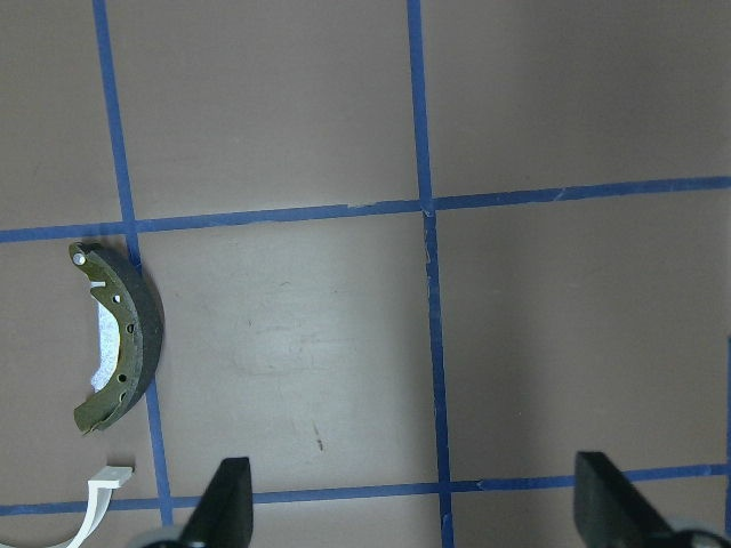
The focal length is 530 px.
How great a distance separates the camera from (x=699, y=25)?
396 millimetres

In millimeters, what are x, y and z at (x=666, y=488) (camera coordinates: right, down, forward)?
(252, 179, 447)

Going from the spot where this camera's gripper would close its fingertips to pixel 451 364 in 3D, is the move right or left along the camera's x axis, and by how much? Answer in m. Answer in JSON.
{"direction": "right", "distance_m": 0.056}

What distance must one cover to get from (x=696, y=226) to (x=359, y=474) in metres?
0.339

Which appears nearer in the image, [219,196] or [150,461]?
[219,196]

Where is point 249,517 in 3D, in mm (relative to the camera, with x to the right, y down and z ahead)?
(-32, 65, 143)

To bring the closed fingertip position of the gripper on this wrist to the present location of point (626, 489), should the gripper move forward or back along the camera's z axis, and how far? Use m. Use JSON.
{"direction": "back", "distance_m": 0.039}

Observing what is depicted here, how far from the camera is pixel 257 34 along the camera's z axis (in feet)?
1.325

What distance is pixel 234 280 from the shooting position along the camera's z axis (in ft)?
1.413

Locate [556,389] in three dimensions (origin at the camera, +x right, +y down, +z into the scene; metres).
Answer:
(0.155, 0.094, 0.437)

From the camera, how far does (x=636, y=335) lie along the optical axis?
0.429 metres

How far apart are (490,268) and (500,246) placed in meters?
0.020

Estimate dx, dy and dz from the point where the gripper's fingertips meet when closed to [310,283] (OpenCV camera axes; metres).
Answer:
(-0.060, -0.051, 0.269)

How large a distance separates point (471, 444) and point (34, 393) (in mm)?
372

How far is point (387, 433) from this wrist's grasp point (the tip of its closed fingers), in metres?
0.295

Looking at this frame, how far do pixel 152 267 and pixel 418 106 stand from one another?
248mm

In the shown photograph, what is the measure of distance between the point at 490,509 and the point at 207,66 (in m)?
0.430

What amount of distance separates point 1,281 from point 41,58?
0.597 ft

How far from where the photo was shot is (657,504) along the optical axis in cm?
44.9

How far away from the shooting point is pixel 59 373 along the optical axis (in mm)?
445

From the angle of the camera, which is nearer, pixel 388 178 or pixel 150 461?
pixel 388 178

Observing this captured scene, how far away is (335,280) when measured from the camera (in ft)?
1.407

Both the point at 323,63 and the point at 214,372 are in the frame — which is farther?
the point at 214,372

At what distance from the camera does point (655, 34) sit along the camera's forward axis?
398 millimetres

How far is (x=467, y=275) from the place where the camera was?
426 millimetres
